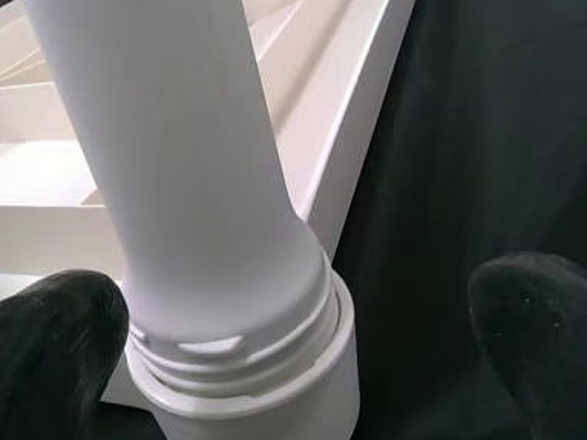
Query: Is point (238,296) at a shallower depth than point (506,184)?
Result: yes
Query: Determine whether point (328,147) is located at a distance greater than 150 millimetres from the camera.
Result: yes
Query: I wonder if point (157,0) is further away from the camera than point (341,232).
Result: no
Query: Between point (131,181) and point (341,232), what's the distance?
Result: around 111 millimetres
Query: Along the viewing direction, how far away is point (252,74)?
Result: around 104 millimetres
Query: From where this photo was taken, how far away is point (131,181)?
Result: around 102 millimetres
